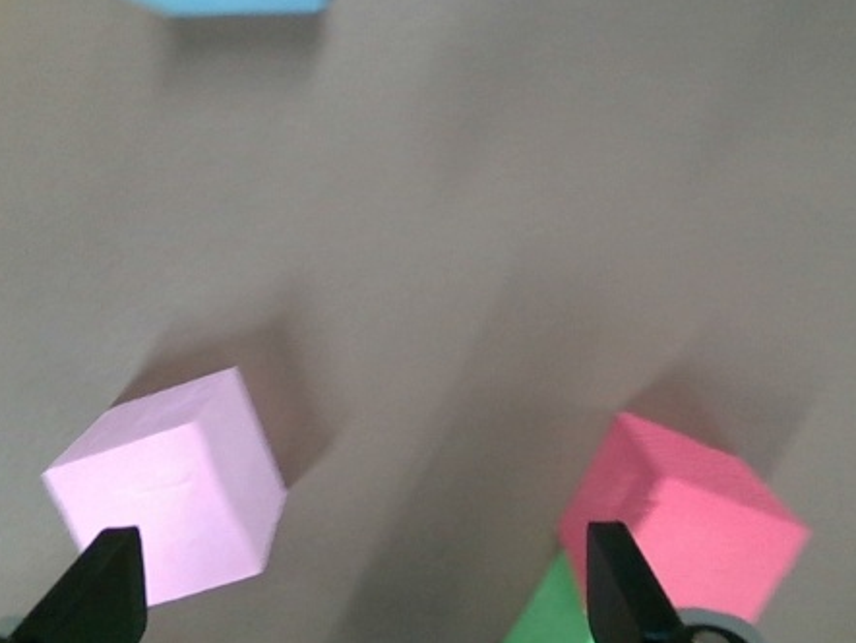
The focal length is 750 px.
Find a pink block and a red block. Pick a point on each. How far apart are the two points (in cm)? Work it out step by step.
Pink block: at (171, 483), depth ~ 26.1 cm
Red block: at (680, 521), depth ~ 26.1 cm
Gap in the image plane ~ 17.9 cm
Depth gap = 26.1 - 26.1 = 0.0 cm
Straight-line distance = sqrt(gap in the image plane**2 + depth gap**2) = sqrt(17.9**2 + 0.0**2) = 17.9 cm
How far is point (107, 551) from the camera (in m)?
0.13
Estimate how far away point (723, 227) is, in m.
0.30
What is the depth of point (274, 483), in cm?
31.4
